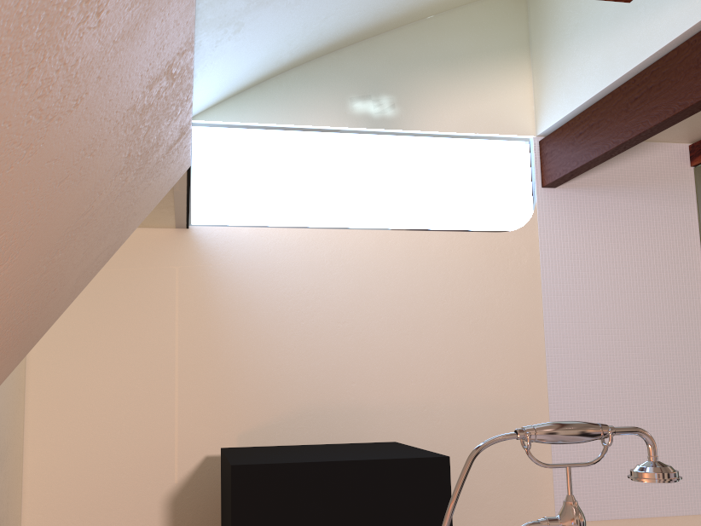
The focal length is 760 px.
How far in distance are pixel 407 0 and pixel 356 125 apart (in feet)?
2.37

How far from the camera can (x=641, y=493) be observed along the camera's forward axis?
4360 mm

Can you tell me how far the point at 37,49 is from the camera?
2.22ft

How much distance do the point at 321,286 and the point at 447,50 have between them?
5.44 feet

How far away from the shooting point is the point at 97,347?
3.84 meters

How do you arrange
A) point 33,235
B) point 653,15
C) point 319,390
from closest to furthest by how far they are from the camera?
point 33,235 → point 653,15 → point 319,390

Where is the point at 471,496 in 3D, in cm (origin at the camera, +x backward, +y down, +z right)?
(-415, 130, 67)

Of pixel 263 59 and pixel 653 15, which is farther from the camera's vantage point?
pixel 263 59

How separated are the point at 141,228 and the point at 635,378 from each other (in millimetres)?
2951

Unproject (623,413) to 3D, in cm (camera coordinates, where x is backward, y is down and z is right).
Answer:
(-441, 88, 159)

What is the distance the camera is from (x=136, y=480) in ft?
12.4

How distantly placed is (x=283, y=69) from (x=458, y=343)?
6.03 feet

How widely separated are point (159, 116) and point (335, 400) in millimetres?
3062

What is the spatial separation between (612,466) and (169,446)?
2.51 m

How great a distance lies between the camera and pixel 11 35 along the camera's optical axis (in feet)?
2.04

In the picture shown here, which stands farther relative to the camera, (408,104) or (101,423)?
(408,104)

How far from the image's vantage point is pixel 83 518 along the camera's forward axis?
370 centimetres

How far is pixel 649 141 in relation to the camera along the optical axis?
4775mm

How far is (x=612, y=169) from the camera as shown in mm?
4686

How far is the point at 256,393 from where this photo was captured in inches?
157

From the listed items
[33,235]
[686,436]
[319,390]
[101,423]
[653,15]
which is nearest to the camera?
[33,235]

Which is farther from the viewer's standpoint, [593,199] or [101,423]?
[593,199]

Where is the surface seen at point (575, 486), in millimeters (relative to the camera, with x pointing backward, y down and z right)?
(-4279, 1275, 1281)
